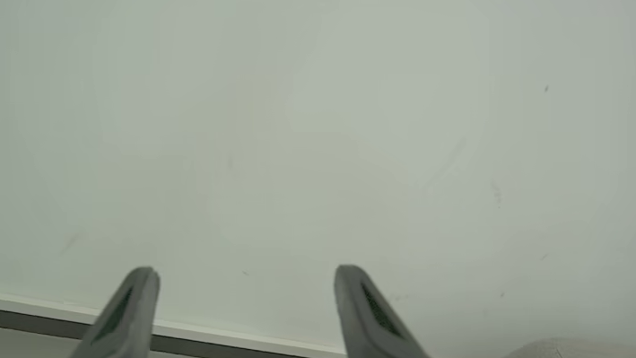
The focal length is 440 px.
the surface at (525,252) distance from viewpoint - 82.6 cm
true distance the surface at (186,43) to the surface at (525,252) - 66.3 cm
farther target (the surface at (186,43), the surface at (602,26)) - The surface at (602,26)
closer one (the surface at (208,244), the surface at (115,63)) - The surface at (115,63)
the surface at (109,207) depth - 61.0 cm
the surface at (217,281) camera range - 70.4 cm
